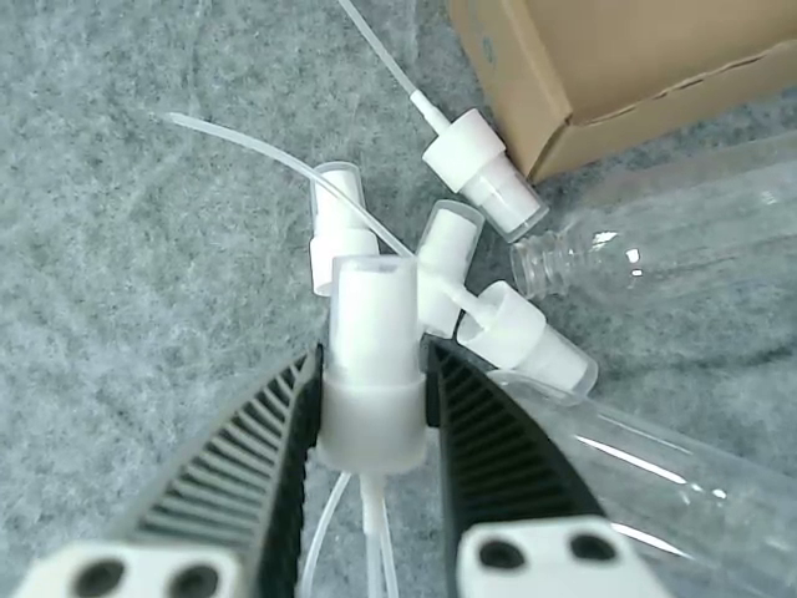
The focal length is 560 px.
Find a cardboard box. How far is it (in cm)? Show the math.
Position in the image: (598, 64)
Edge pixels: (483, 90), (780, 90)
Size in pixels = 780 − 483 = 297 px
True size ≈ 9.3 cm
Depth = focal length × true size / size in pixels = 560 × 9.3 / 297 = 17.5 cm
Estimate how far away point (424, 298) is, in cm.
16.0
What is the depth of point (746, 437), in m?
0.17
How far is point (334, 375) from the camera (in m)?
0.13
